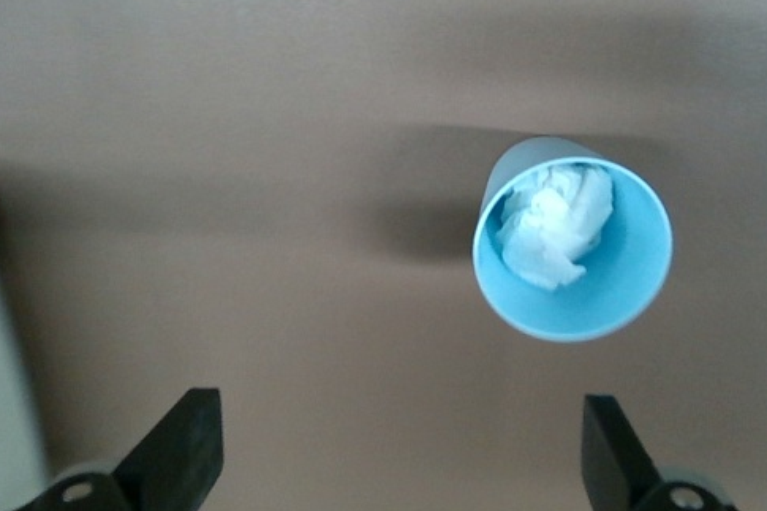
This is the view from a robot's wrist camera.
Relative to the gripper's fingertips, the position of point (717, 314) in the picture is higher.
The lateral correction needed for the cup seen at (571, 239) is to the right.
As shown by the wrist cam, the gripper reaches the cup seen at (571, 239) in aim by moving up.
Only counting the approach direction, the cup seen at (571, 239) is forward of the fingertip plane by 11.7 cm.
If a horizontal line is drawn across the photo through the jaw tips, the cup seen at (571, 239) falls above it.
